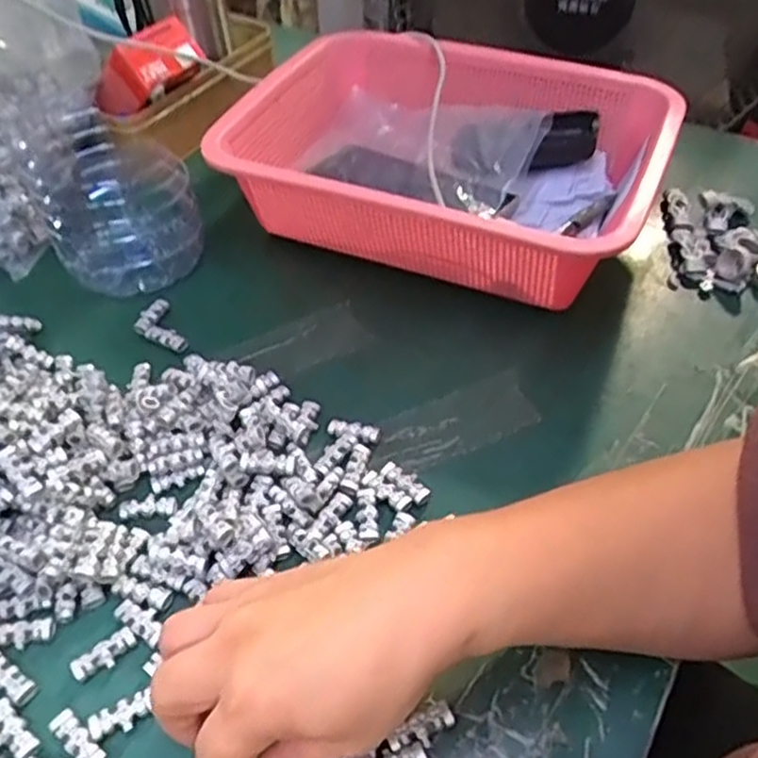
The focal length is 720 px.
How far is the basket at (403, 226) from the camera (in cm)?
53.4
